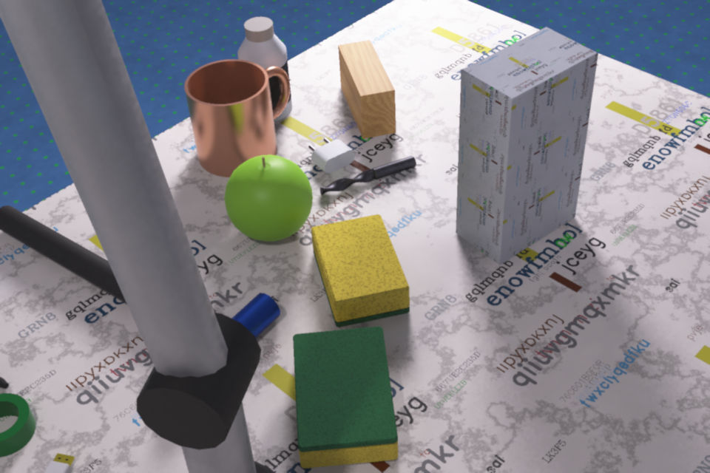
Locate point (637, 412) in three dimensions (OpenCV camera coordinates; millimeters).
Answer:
(221, 137, 756)

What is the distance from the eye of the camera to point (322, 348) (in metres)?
0.783

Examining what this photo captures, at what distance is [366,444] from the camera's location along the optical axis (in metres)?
0.716

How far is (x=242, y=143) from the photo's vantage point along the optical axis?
3.185 feet

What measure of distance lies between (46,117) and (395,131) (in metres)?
0.623

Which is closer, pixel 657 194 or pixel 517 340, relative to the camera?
pixel 517 340

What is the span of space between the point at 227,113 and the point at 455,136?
24.8 centimetres

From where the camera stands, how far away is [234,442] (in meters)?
0.605

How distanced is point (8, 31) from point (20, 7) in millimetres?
20

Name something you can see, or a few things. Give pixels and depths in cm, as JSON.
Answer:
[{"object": "box", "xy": [522, 142], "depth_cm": 80.2}, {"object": "mug", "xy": [234, 122], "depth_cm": 95.2}]

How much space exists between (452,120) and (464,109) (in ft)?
0.781

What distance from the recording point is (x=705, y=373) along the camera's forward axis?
781 mm

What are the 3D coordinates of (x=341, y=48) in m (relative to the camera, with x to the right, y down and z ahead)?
(-0.015, -0.208, 1.069)

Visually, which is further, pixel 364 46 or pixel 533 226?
pixel 364 46

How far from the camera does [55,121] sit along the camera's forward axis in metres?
0.443

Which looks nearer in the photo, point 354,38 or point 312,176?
point 312,176

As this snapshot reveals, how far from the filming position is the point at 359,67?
103.8 cm

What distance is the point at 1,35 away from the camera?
10.002 ft
